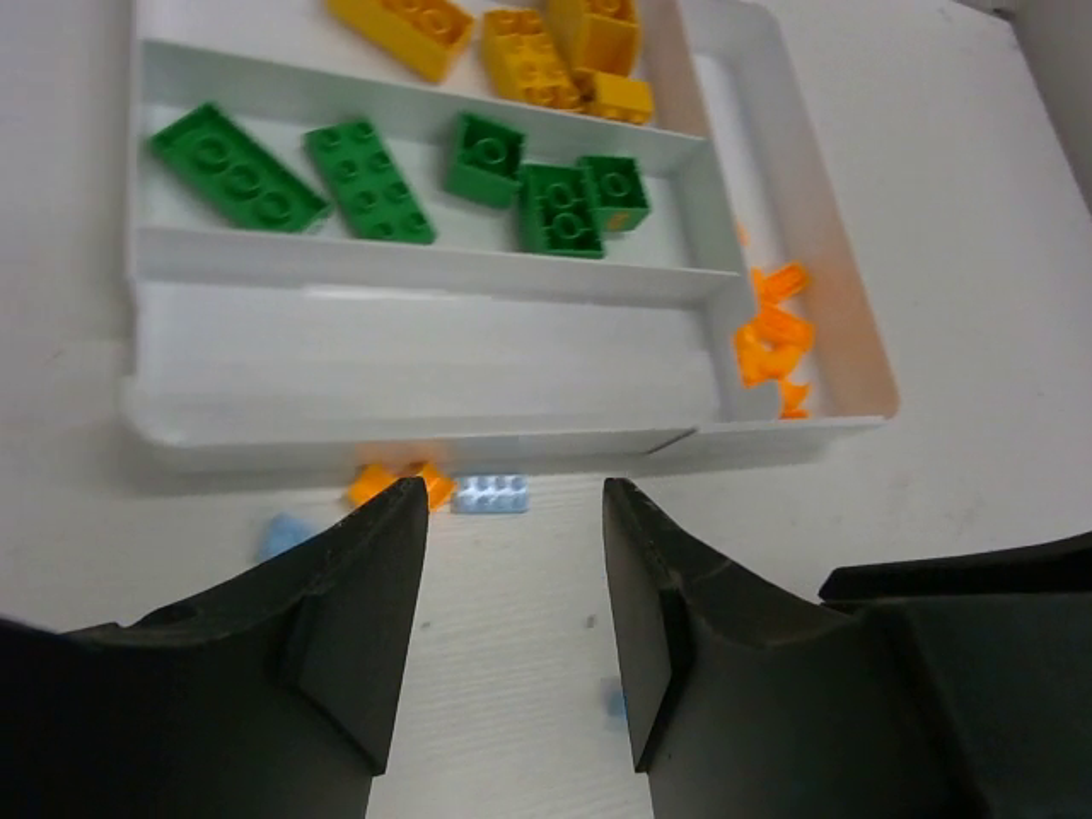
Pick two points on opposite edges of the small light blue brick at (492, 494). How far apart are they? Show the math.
Real span ≈ 3.1 cm
Endpoints: (454, 494), (528, 494)
Apparent span = 528 - 454 = 74 px
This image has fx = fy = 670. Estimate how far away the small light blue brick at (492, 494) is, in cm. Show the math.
Depth = focal length · real span / apparent span = 670 · 3.1 / 74 = 28.1 cm
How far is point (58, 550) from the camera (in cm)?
21.3
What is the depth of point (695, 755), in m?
0.069
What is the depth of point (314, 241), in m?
0.246
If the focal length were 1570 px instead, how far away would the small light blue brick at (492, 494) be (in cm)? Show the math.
Depth = focal length · real span / apparent span = 1570 · 3.1 / 74 = 65.8 cm
